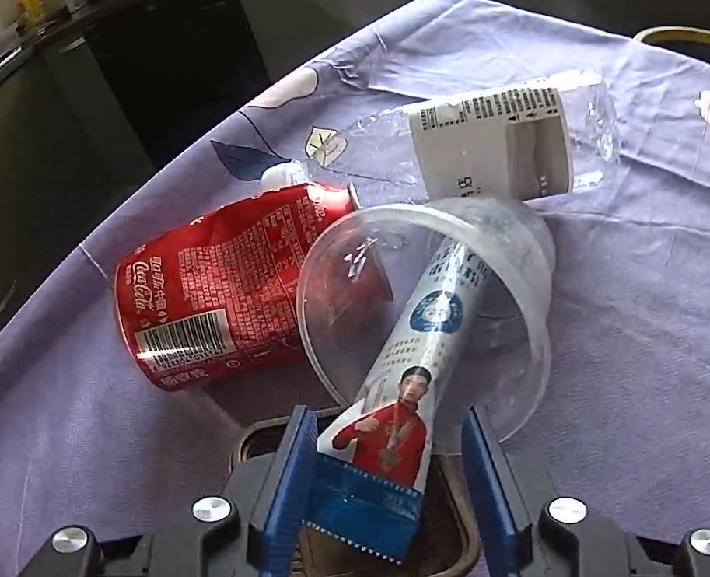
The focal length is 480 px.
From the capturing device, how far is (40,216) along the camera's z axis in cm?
139.1

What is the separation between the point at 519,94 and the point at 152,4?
1.20 metres

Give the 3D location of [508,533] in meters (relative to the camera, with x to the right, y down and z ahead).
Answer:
(0.026, 0.042, 0.071)

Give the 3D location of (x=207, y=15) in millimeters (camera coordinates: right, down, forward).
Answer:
(-366, -659, 988)

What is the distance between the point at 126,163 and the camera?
158.2cm

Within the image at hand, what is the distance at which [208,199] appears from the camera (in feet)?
1.00

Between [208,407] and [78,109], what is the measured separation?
1.66 metres

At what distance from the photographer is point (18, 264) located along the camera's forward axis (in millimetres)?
1332

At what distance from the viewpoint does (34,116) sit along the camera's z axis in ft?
4.21

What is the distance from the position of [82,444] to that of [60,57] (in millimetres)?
1565

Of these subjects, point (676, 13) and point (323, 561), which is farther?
point (676, 13)

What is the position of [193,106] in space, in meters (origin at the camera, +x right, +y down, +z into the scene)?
(-0.470, -0.524, 1.256)

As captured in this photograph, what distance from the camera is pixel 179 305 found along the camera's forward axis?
0.18 m

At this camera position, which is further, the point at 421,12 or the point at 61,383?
the point at 421,12

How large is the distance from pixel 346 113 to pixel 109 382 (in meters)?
0.25

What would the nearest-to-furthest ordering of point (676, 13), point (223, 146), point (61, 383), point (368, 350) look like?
point (368, 350) → point (61, 383) → point (223, 146) → point (676, 13)

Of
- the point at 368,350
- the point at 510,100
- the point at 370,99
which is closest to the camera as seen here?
the point at 368,350

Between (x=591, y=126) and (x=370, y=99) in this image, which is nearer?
(x=591, y=126)

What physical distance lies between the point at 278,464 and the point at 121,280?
12.5 centimetres

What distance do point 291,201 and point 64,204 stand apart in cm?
166.7

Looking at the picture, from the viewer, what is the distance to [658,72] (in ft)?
0.98

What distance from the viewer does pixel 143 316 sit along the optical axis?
0.578ft

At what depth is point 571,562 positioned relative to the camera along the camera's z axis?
62mm
